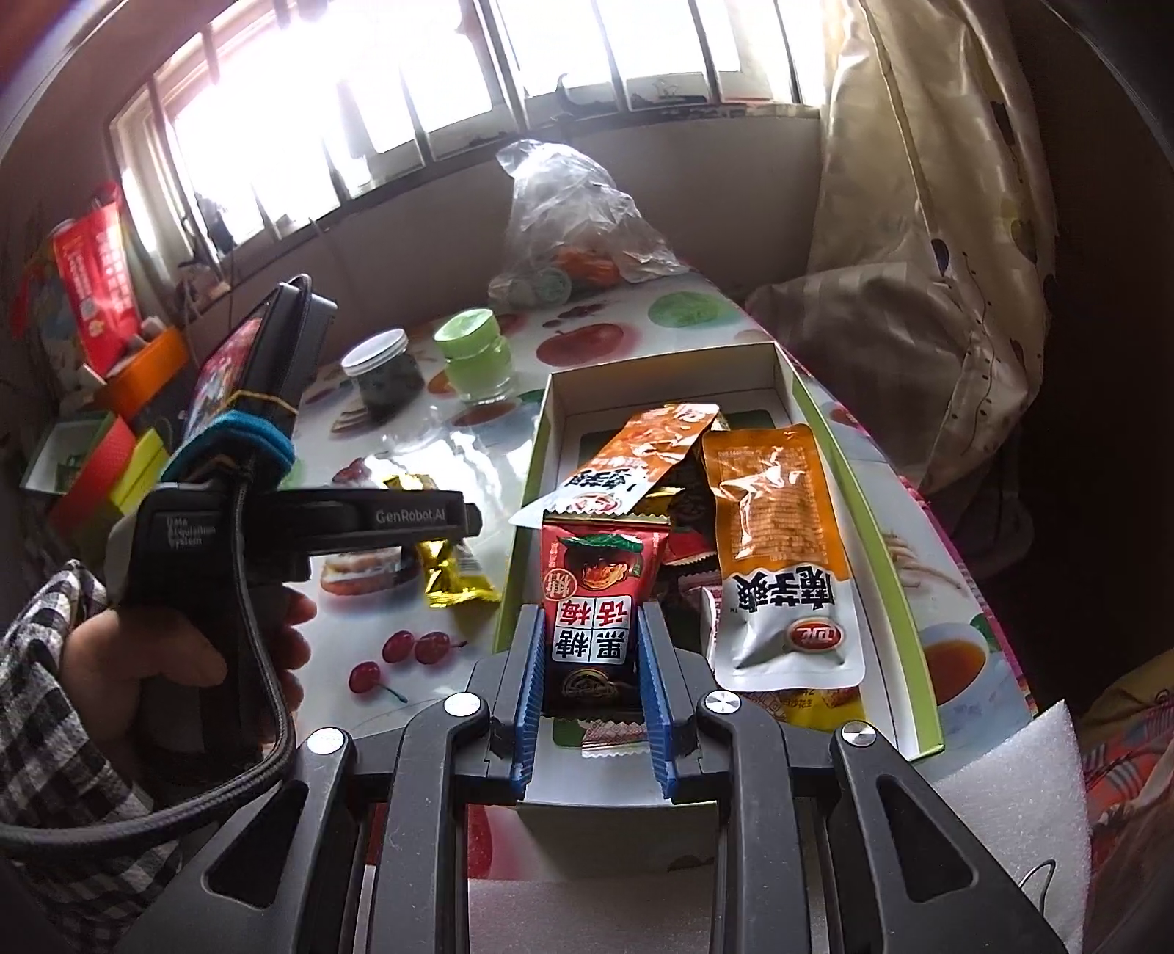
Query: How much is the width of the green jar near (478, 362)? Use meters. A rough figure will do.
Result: 0.05
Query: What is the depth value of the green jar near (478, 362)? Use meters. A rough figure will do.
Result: 0.34
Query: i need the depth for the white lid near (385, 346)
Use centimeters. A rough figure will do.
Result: 37
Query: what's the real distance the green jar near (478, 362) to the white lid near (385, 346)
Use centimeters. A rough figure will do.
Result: 11
